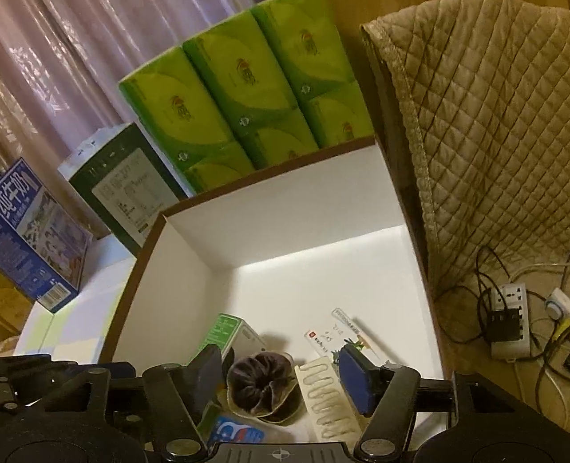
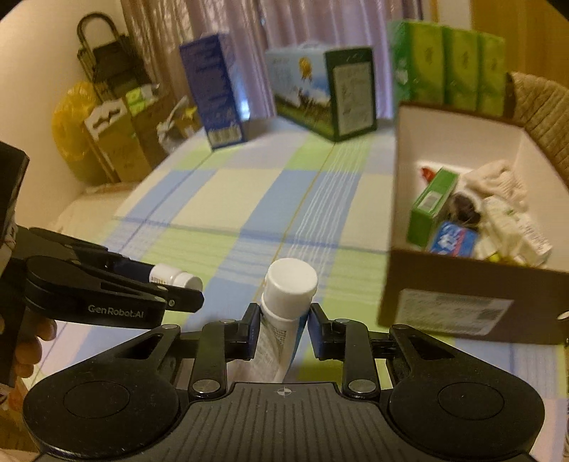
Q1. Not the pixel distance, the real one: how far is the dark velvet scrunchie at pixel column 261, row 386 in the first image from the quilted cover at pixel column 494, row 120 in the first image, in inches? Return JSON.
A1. {"estimate_in": 19.2}

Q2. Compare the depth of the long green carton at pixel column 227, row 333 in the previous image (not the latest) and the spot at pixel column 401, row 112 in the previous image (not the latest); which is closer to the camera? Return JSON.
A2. {"estimate": "long green carton at pixel column 227, row 333 in the previous image (not the latest)"}

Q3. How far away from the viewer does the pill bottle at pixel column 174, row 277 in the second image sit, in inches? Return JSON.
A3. {"estimate_in": 8.3}

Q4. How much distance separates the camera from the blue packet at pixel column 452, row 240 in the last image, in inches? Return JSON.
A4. {"estimate_in": 10.5}

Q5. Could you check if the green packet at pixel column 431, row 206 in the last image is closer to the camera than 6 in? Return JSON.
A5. {"estimate": false}

